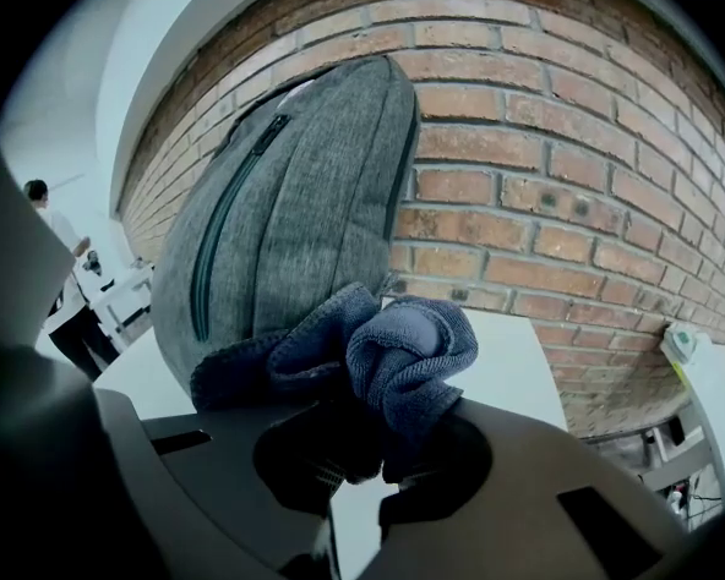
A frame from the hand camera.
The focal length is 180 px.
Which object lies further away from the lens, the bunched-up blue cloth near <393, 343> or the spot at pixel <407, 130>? That would be the spot at pixel <407, 130>.
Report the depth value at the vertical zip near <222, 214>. I'd estimate 3.6 inches.
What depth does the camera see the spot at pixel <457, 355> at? Around 3.6 inches.
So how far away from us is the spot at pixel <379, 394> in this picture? Roughly 3.2 inches.
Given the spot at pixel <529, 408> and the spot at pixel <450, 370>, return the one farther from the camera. The spot at pixel <529, 408>, it's more distant.
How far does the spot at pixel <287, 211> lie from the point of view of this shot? The depth is 3.5 inches.
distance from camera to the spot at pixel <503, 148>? 6.6 inches or so.
